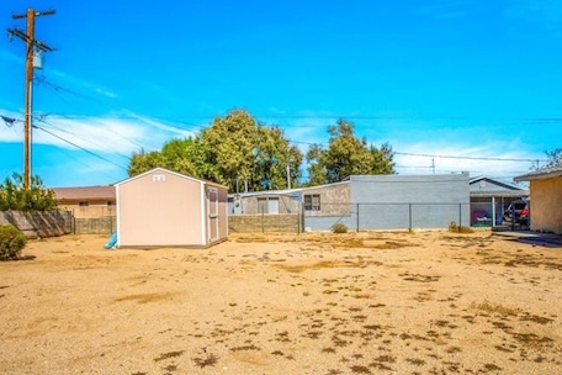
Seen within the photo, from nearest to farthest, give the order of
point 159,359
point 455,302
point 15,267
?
1. point 159,359
2. point 455,302
3. point 15,267

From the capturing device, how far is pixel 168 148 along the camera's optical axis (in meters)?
49.1

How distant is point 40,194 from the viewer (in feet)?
72.3

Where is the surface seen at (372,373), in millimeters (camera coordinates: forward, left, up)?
(3784, -836, -1691)

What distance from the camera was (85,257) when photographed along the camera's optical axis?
13.9m

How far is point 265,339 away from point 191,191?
12.6 meters

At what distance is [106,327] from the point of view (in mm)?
5447

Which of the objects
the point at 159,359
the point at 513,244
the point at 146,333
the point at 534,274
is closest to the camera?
the point at 159,359

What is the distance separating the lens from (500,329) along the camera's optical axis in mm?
4999

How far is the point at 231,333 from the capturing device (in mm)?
5093

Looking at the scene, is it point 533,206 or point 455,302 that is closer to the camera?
point 455,302

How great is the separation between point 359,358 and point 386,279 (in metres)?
4.84

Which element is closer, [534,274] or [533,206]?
[534,274]

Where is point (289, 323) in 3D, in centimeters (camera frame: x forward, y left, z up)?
(548, -11, -179)

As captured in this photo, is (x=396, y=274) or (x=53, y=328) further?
(x=396, y=274)

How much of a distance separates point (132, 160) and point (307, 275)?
41.4 meters

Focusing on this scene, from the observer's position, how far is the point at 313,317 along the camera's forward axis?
576cm

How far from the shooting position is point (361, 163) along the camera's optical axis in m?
42.0

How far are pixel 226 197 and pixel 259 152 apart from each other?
1868cm

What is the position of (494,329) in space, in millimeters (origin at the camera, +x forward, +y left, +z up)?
(5007, -2561, -1710)

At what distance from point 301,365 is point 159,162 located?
4402 cm

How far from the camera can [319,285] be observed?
8219 mm

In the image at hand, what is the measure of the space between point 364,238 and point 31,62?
17813 millimetres
